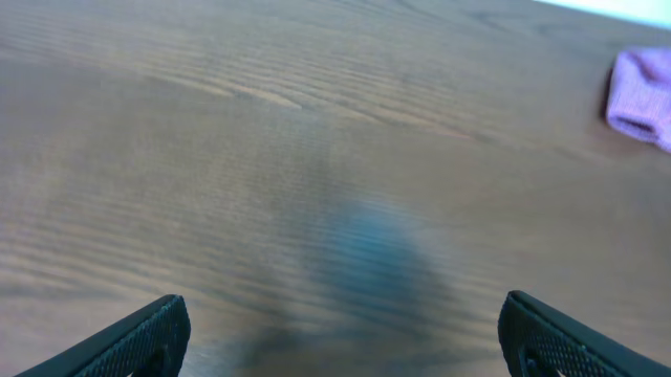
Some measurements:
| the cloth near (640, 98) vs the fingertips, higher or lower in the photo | Higher. |
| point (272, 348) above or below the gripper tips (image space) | Below. |
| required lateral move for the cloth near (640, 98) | Right. |
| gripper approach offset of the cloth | 27.6 centimetres. |
